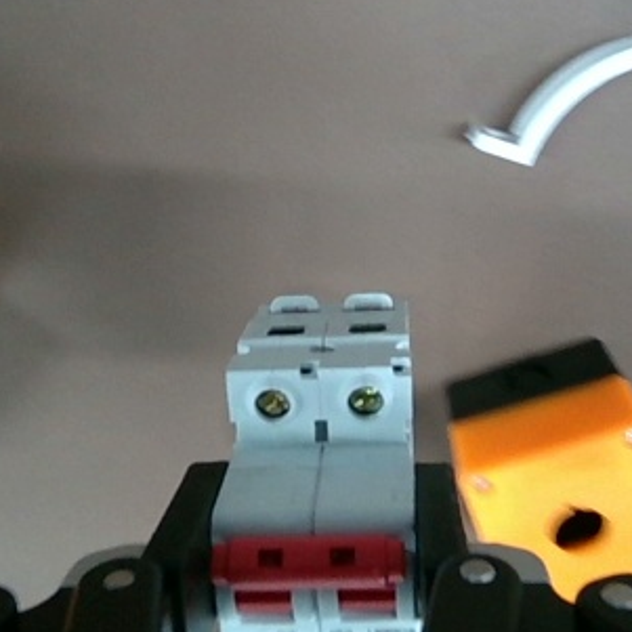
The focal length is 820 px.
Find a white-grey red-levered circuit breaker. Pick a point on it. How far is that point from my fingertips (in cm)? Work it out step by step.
Where the fingertips would meet: pixel (319, 505), depth ≈ 16.4 cm
White-grey red-levered circuit breaker: pixel (313, 511), depth ≈ 14.3 cm
Forward = object depth − fingertip depth = 14.3 − 16.4 = -2.1 cm
Right of the fingertips ≈ 0.0 cm
Down from the fingertips ≈ -0.7 cm
Distance = √(forward² + right² + down²) = √((-2.1)² + 0.0² + (-0.7)²) = 2.2 cm
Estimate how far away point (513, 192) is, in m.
0.323
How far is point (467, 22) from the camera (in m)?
0.299
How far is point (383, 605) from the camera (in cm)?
14.1
